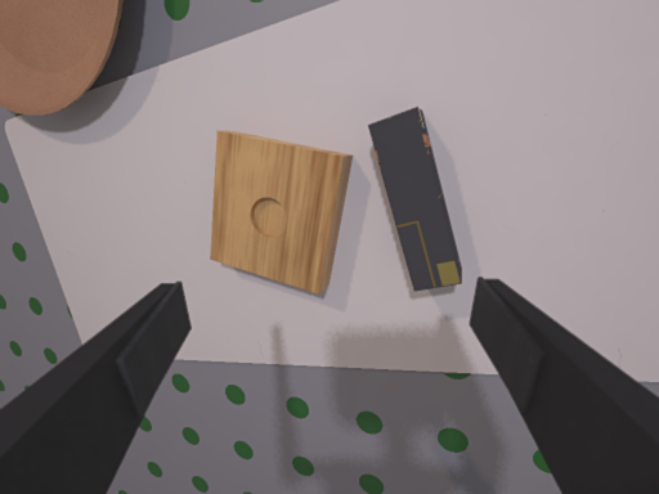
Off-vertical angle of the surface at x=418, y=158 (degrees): 90
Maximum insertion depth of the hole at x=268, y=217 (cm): 0.4
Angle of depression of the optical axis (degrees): 65
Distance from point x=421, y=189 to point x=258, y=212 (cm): 9.5
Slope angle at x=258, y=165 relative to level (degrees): 0
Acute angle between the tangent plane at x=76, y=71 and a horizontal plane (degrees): 22
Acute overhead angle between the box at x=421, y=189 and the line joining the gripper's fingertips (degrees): 72
